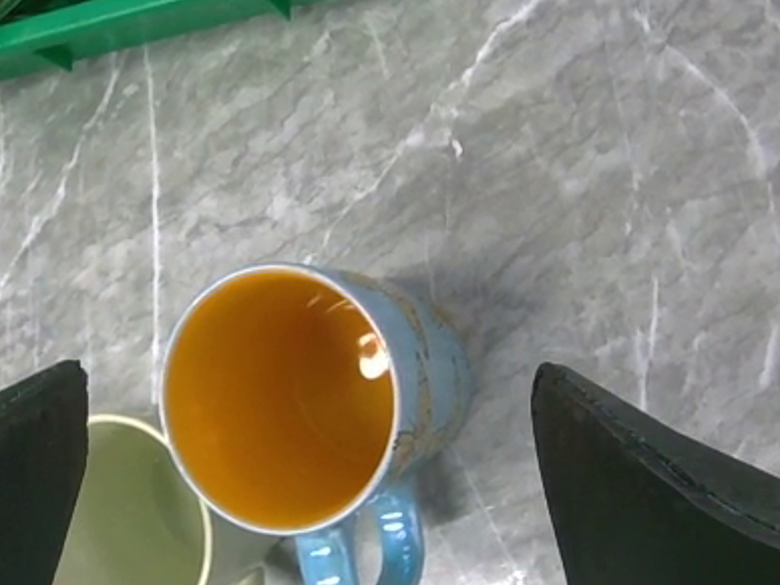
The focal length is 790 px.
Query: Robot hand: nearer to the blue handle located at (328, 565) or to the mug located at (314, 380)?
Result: The blue handle sits closer.
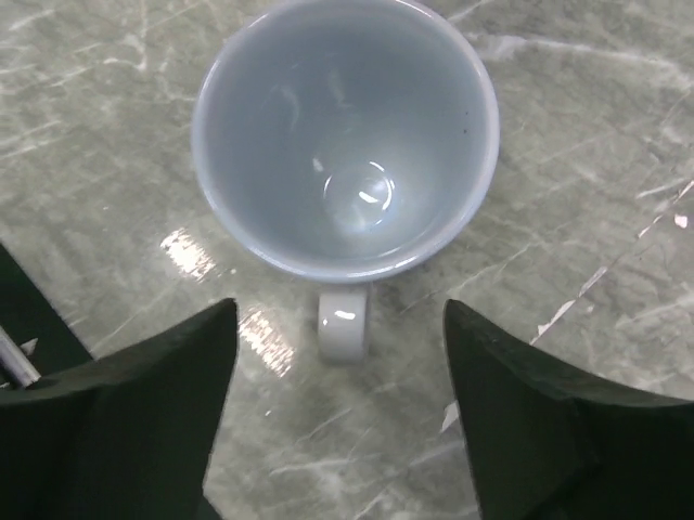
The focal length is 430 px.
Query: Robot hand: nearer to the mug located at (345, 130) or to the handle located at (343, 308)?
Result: The handle sits closer.
